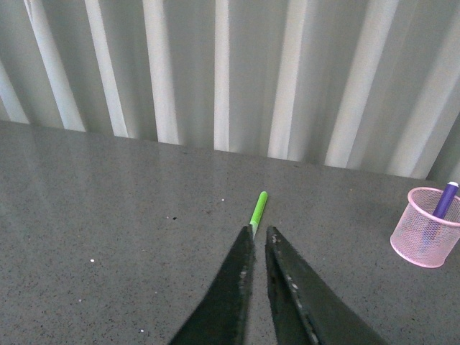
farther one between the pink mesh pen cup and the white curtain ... The white curtain.
